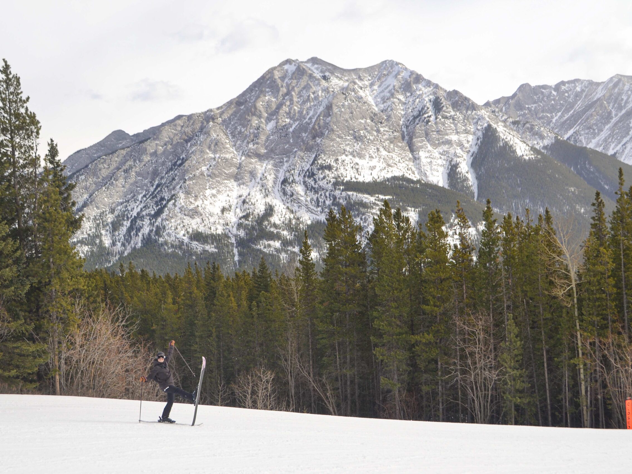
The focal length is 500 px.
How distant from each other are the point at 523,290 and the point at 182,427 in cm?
2829

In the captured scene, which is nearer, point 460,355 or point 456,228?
point 460,355

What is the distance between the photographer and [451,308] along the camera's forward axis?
32062 millimetres

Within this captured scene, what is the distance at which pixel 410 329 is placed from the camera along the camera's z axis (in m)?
33.8

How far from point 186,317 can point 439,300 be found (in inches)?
1500

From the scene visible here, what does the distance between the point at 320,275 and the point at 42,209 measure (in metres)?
19.1

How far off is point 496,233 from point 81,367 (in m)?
26.5

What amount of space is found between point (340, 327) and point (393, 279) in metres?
7.42

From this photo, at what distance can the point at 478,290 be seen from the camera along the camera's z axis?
33285mm

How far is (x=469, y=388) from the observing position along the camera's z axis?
1234 inches

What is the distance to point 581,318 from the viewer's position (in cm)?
2955

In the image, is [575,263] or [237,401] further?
[237,401]

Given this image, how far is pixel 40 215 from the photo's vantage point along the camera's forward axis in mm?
27008

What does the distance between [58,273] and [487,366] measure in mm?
25407

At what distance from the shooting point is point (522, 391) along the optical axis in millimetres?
34126

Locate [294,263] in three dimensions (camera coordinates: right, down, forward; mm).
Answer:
(-2959, 3585, 67726)

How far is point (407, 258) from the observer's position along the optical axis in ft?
111

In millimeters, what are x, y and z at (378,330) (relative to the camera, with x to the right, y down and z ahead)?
(4492, 6709, 36041)

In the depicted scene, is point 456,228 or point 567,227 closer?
point 567,227

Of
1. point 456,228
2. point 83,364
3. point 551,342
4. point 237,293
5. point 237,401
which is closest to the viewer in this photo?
point 83,364

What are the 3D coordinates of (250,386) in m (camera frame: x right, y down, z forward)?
(-5.25, 12.04, 40.05)

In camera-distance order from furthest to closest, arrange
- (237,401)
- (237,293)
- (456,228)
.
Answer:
(237,293)
(237,401)
(456,228)

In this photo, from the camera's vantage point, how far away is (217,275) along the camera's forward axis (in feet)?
219
